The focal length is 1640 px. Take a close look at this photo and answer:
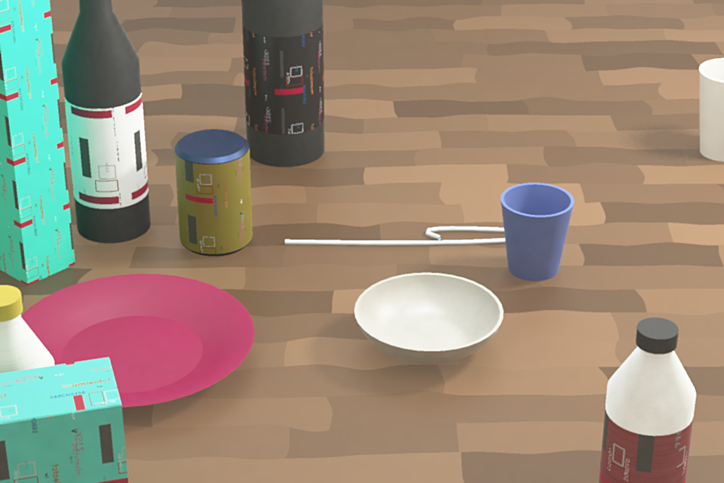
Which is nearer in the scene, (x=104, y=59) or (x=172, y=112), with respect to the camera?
(x=104, y=59)

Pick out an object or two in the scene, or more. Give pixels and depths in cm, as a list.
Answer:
- bottle (648, 411): 119.6 cm
- can (213, 192): 161.1 cm

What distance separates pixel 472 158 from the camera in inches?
72.65

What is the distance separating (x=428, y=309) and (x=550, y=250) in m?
0.138

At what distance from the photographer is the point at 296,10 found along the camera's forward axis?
1738mm

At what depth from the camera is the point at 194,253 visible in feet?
5.431

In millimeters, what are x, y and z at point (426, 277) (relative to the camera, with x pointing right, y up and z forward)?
(61, -34, 1553)

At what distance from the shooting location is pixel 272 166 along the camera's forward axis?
5.993 feet

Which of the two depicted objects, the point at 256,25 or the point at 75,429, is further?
the point at 256,25

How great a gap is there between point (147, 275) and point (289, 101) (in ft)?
1.010

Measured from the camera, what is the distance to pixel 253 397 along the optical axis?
143.5 centimetres

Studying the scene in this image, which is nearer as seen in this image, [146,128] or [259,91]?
[259,91]

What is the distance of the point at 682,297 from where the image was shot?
158.2 cm

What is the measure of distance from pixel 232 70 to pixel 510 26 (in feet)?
1.276

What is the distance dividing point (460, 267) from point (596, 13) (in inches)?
28.36

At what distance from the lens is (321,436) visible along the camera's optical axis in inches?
54.50

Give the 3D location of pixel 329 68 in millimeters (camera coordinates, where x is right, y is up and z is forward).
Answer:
(-41, 218, 2067)

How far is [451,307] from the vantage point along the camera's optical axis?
5.068 ft
